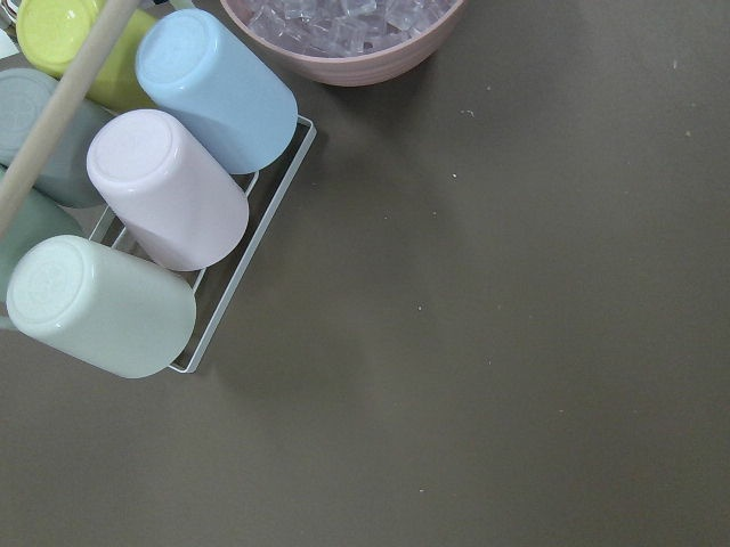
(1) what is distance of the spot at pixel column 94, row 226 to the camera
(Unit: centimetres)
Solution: The camera is 45.4 centimetres from the spot at pixel column 94, row 226.
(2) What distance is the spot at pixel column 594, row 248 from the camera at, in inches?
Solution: Looks like 15.9 inches.
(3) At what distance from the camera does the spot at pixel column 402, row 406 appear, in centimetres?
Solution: 39.9 centimetres, roughly.
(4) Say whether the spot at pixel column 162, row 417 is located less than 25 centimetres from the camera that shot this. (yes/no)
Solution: no
